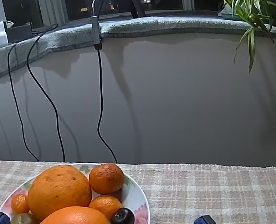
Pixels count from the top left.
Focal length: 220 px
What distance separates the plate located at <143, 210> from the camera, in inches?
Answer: approx. 8.1 inches
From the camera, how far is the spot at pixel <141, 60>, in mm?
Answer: approx. 429 millimetres
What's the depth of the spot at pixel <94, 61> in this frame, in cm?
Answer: approx. 44.0 centimetres
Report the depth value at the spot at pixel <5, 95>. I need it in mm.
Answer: approx. 501 millimetres
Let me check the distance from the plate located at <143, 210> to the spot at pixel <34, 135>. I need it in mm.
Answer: approx. 450 millimetres
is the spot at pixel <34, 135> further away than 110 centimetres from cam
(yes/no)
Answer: no
